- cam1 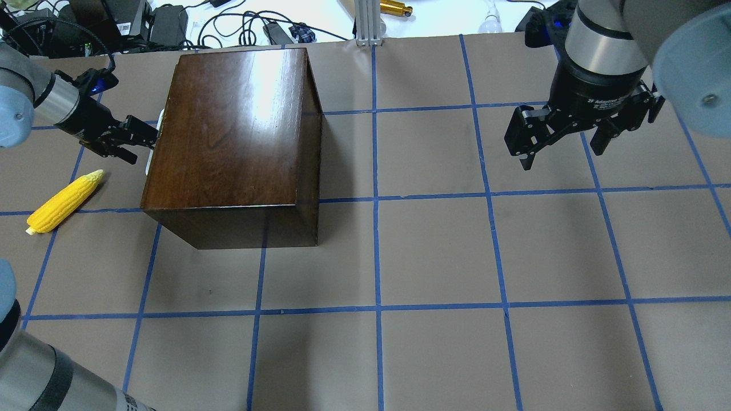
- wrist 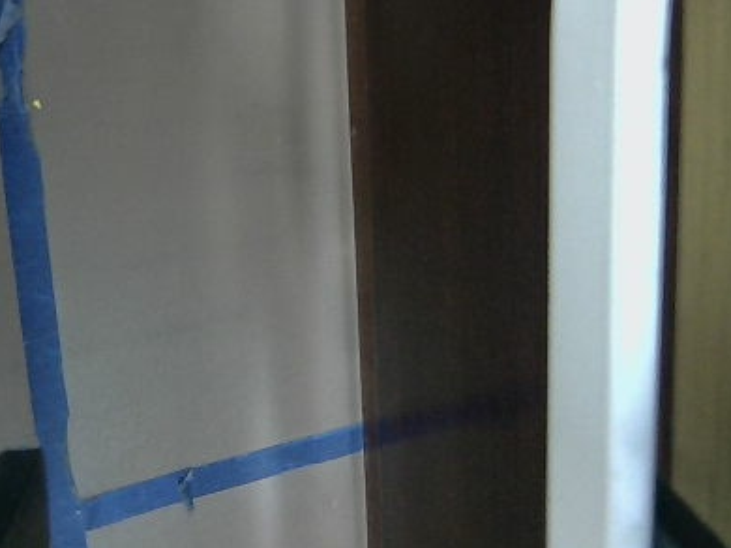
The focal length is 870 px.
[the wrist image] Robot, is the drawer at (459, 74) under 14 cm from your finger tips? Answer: yes
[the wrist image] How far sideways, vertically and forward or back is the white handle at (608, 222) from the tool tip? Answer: 4.3 cm to the right, 5.0 cm up and 2.5 cm back in the hand's frame.
